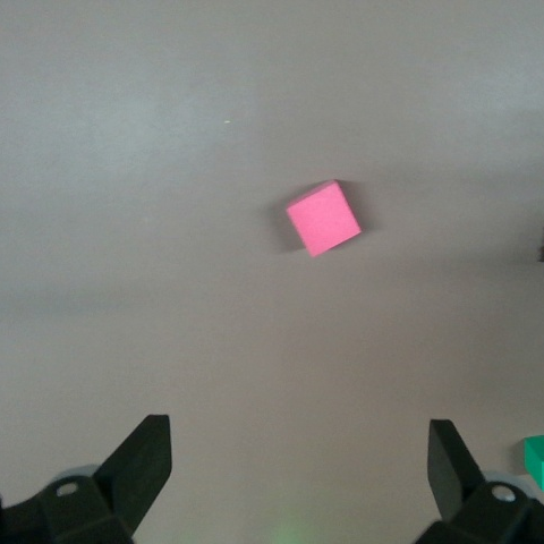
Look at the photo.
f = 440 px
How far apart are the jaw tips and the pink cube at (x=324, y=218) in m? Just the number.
0.322
